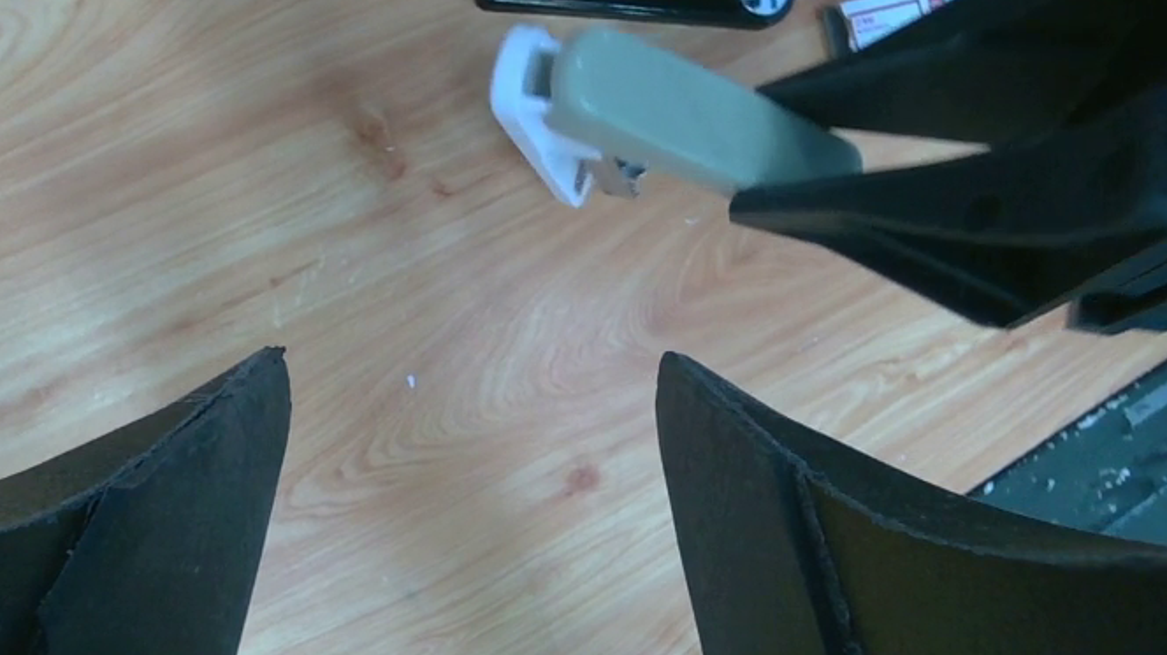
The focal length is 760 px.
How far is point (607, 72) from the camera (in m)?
0.20
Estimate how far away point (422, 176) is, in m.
0.31
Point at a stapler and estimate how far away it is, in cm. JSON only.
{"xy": [610, 109], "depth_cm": 20.1}
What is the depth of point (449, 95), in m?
0.31
